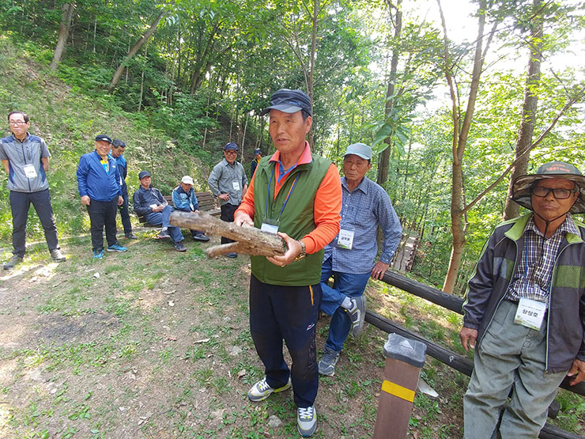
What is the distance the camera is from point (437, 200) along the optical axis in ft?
49.4

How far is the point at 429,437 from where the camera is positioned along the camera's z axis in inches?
90.4

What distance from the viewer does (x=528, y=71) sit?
14.9ft

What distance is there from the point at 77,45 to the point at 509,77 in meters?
16.9

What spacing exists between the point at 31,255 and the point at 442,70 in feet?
23.5

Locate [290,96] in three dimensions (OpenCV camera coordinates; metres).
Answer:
(-0.01, -0.76, 1.67)

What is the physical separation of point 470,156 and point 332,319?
10309mm

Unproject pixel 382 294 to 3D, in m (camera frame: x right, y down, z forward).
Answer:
(1.62, 1.35, 4.84)

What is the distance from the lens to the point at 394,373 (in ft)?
5.20

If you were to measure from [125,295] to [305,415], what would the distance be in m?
3.17

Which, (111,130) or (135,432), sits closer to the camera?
(135,432)

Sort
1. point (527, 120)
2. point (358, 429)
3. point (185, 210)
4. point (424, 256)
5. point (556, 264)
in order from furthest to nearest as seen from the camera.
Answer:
point (424, 256) → point (185, 210) → point (527, 120) → point (358, 429) → point (556, 264)

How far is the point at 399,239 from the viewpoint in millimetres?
2900

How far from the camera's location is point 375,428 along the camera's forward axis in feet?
5.49

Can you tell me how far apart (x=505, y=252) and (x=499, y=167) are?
304 inches

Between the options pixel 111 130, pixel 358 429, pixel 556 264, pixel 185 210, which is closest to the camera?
pixel 556 264

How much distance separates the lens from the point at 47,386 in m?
2.46

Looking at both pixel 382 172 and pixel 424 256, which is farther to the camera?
pixel 424 256

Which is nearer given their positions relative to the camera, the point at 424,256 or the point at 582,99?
the point at 582,99

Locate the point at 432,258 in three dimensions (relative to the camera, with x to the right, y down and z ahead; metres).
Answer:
(9.76, 2.71, 18.81)

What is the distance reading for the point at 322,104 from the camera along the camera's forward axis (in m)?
10.6

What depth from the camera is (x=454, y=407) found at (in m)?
2.61

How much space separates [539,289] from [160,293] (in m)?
4.44
